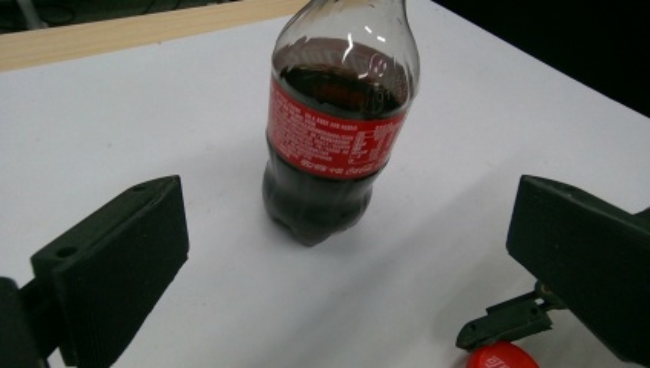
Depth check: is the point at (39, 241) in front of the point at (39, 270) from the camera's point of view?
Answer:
No
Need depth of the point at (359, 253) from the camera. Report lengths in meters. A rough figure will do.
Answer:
0.19m.
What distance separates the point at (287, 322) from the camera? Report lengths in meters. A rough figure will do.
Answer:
Approximately 0.16m.
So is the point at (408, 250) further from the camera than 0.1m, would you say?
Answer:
Yes
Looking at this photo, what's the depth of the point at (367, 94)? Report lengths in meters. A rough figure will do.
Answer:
0.13m from the camera.
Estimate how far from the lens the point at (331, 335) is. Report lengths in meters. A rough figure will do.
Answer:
Roughly 0.16m.
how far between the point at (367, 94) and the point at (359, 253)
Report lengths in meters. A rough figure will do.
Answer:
approx 0.10m
